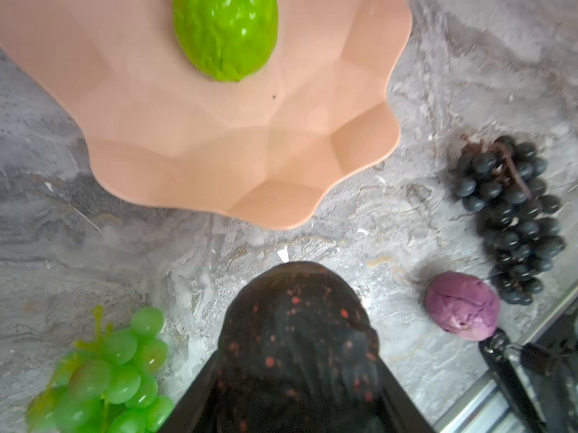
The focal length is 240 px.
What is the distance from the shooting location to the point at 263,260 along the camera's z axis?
0.215 metres

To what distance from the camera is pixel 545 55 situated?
0.330 metres

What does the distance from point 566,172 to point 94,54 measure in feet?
1.746

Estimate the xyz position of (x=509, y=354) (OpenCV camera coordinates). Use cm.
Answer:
(23.6, 13.9, 25.2)

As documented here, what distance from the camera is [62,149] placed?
7.27 inches

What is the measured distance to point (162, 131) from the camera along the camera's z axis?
182 millimetres

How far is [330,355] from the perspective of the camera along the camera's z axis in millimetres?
62

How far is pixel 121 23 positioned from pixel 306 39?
142 mm

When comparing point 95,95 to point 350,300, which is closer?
point 350,300

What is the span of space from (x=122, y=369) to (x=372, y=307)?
204mm

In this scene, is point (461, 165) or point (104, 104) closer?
point (104, 104)

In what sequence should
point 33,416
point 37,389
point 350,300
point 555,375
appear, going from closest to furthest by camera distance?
1. point 350,300
2. point 33,416
3. point 37,389
4. point 555,375

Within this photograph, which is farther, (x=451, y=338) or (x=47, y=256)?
(x=451, y=338)

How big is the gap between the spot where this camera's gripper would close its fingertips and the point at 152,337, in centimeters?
10.9

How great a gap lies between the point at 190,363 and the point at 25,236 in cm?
14.7

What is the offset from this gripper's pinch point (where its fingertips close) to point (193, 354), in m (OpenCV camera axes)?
(-0.078, 0.052, 0.103)

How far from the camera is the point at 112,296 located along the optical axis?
7.29 inches

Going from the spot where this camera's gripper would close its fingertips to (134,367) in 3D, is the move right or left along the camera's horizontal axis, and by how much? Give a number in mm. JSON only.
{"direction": "left", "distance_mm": 92}

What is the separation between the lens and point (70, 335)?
177mm

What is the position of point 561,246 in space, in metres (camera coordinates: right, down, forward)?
(0.268, 0.028, 0.234)

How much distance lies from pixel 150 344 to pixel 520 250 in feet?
1.117

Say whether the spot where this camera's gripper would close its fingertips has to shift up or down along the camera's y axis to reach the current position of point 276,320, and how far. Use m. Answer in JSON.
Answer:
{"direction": "up", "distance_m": 0.027}

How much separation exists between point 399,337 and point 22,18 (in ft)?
1.149

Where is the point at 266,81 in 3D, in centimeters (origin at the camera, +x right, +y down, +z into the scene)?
(-2.0, -11.3, 22.2)

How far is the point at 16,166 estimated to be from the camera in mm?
177

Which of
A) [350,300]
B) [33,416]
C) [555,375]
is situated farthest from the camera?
[555,375]

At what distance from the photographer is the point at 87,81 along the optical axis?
155mm
